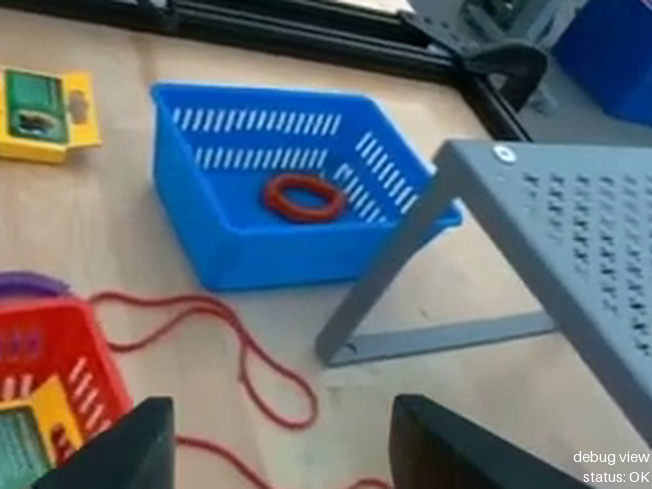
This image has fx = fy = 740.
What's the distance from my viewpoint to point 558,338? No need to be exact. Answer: It's about 48 cm away.
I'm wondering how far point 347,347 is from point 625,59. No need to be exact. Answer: Around 311 cm, point to point.
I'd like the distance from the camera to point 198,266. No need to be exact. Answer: The camera is 38 cm from point 198,266.
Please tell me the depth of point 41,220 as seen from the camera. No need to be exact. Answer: The depth is 36 cm.
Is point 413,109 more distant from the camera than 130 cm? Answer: no
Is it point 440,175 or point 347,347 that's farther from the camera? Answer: The more distant is point 347,347.
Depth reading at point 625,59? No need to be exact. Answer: Maybe 317 cm.
